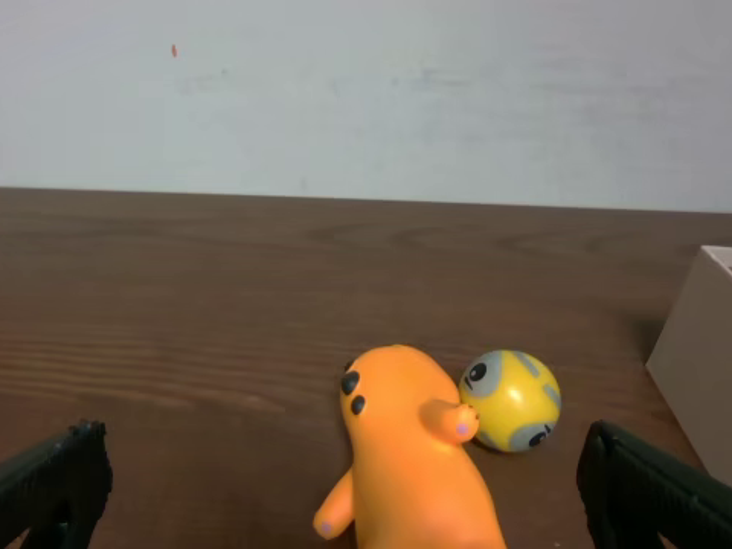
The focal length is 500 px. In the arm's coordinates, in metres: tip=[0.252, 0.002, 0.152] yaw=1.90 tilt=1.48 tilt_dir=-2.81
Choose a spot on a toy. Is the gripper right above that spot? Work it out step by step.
Toy: at (508, 383)
Where the gripper would land: below the image
Error right in the image ≈ 0.102 m
Error up in the image ≈ 0.145 m
Image right, in the arm's axes = (cos(yaw), sin(yaw)) = (cos(1.90), sin(1.90)) = (-0.323, 0.946)
Image up, in the arm's axes = (-sin(yaw), cos(yaw)) = (-0.946, -0.323)
Move = error right * image right + error up * image up = 0.102 * (-0.323, 0.946) + 0.145 * (-0.946, -0.323) = (-0.170, 0.050) m
Goal = tip + move = (0.252, 0.002) + (-0.170, 0.050) = (0.082, 0.052) m
Distance to move = sqrt((-0.170)^2 + 0.050^2) = 0.177 m
Lined up (within 0.02 m)? 0.177 >= 0.02, so no
